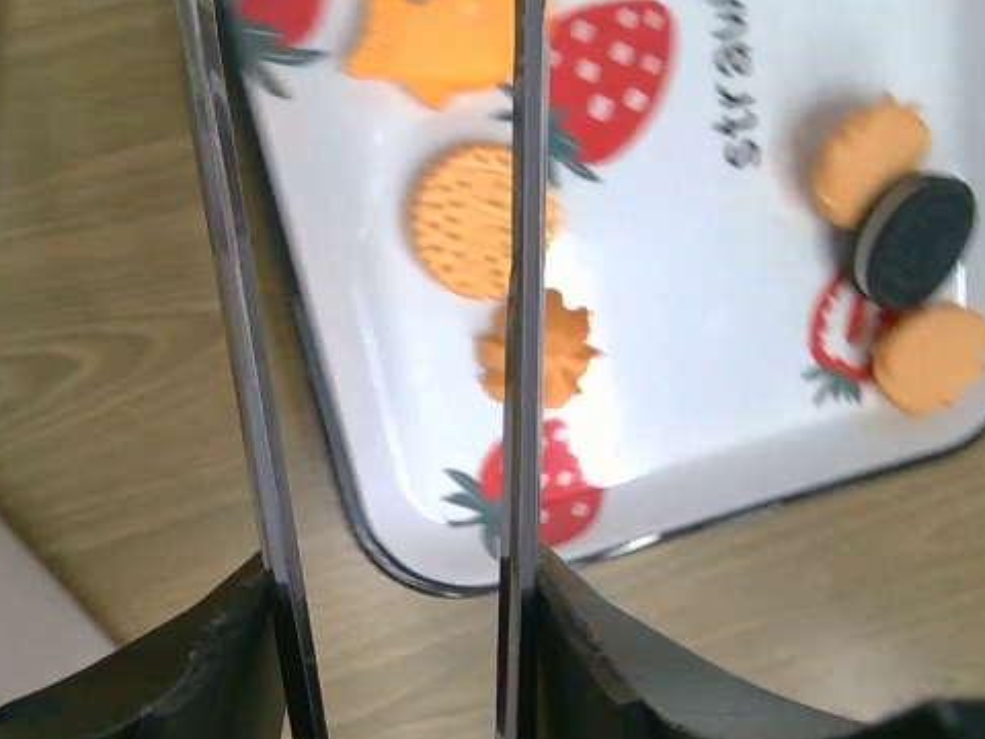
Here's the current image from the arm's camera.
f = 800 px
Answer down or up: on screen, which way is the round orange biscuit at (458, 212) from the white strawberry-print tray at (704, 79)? Down
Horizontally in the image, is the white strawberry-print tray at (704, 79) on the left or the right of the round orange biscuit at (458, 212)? Right
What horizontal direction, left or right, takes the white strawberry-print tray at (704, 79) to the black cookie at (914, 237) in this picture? Right
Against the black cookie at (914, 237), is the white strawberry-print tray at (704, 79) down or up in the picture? Up
